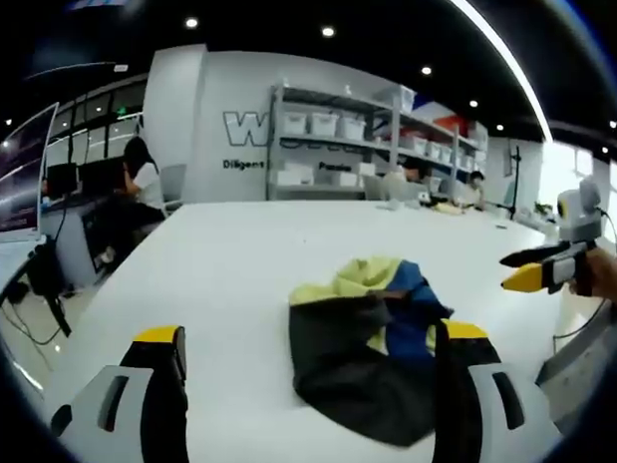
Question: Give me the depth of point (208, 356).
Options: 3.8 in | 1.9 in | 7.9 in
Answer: 7.9 in

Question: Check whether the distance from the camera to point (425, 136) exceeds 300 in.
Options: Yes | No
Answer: No

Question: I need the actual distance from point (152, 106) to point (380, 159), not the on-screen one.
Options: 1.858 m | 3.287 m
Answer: 3.287 m

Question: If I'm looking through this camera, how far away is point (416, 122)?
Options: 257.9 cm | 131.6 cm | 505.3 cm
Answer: 257.9 cm

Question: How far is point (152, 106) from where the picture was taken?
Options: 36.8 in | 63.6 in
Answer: 63.6 in

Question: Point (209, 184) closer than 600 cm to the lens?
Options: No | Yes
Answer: Yes

